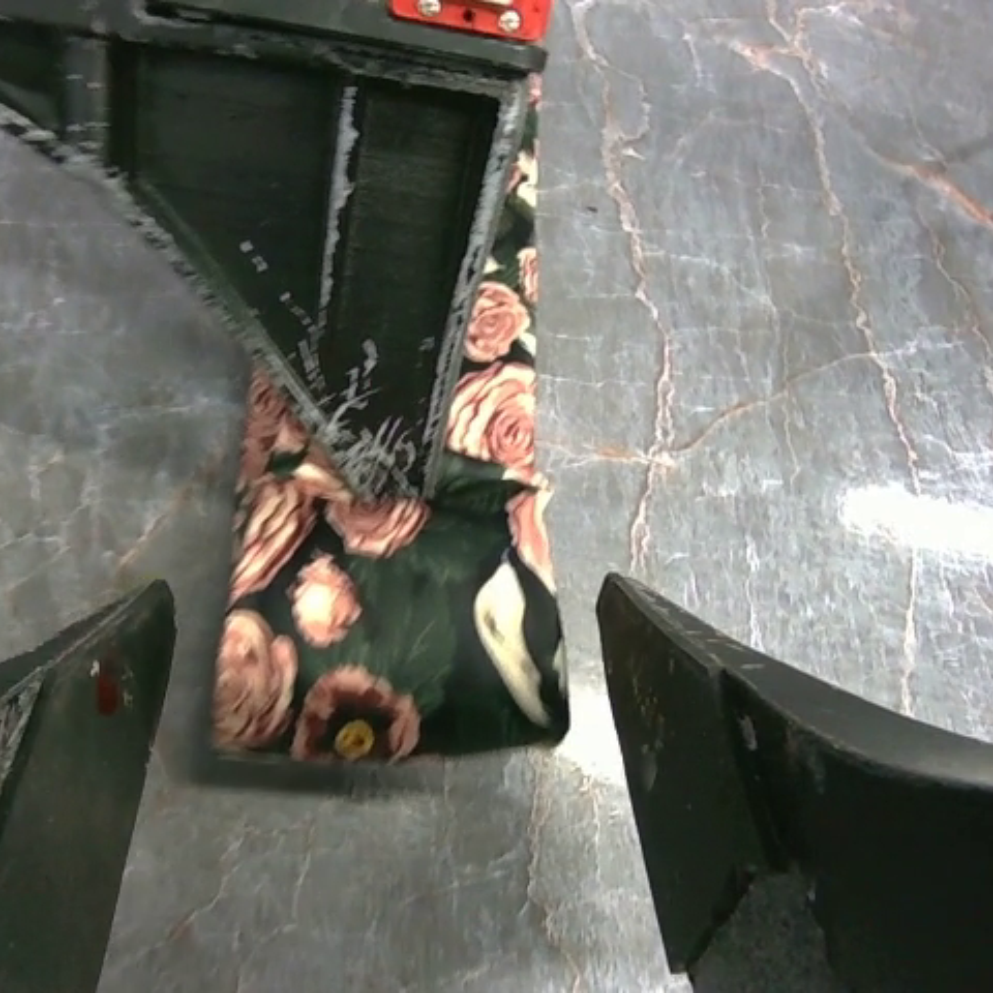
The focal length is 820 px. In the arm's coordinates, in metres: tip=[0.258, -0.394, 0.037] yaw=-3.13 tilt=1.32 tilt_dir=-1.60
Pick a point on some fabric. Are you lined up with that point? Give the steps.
Fabric: at (392, 629)
Spot straight below the gripper: (387, 600)
Gap right in the picture: about 0.000 m
Gap up in the picture: about -0.006 m
Picture right, in the arm's axes = (cos(yaw), sin(yaw)) = (cos(-3.13), sin(-3.13)) = (-1.000, -0.012)
Picture up, in the arm's axes = (-sin(yaw), cos(yaw)) = (0.012, -1.000)
Move = gap right * picture right + gap up * picture up = 0.000 * (-1.000, -0.012) + (-0.006) * (0.012, -1.000) = (0.000, 0.006) m
New position = tip + move = (0.258, -0.394) + (0.000, 0.006) = (0.258, -0.388) m
Distance to move = sqrt(0.000^2 + 0.006^2) = 0.006 m
Lined up (within 0.02 m)? 0.006 < 0.02, so yes
